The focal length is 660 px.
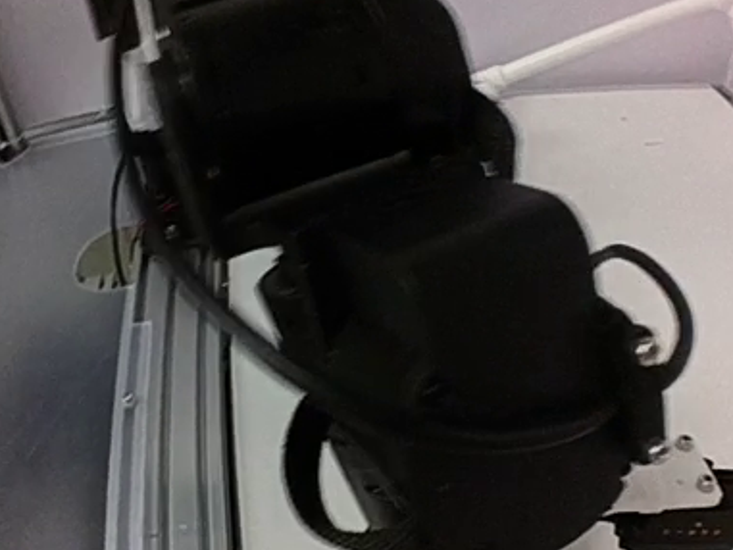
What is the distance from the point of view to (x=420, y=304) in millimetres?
102

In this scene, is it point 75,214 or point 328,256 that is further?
point 75,214

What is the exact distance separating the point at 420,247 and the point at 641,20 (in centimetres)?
80.5

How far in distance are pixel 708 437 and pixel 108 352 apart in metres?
0.51

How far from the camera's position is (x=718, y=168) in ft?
2.40

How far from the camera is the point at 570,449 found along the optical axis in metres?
0.12

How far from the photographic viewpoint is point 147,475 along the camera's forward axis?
1.505ft

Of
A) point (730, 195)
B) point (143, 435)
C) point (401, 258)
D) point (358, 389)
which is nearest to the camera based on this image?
point (401, 258)

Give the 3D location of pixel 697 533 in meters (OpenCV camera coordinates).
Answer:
(0.117, 0.090, 0.201)

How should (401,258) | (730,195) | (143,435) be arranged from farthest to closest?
1. (730,195)
2. (143,435)
3. (401,258)

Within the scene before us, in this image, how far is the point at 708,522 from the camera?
19.9 cm

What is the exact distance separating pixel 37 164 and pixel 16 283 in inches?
9.14

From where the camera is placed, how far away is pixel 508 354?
0.11m

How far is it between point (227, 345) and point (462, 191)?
0.46m

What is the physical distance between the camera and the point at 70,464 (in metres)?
0.47

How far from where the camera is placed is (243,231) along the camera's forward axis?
165mm

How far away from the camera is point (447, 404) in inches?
4.28

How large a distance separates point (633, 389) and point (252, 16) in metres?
0.12

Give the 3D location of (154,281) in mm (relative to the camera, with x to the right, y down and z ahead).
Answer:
(-201, 5, 610)

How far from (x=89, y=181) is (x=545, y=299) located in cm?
74.4

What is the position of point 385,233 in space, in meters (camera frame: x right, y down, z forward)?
(0.003, -0.008, 0.121)

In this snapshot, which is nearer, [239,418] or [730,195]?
[239,418]
